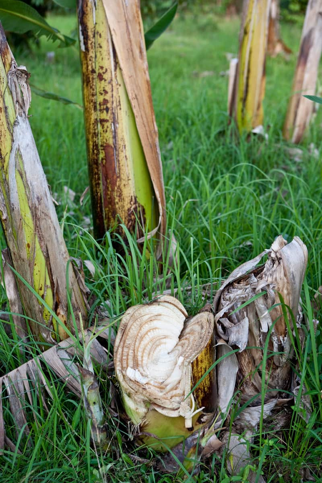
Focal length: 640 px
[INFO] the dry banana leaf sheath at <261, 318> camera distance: 1.2 metres
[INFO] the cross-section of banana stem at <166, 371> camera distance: 1.2 metres
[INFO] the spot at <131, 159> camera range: 1.5 metres
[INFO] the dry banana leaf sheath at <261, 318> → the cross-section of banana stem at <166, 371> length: 0.2 metres
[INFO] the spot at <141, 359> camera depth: 1.2 metres
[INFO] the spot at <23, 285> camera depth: 1.3 metres
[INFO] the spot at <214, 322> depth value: 1.3 metres
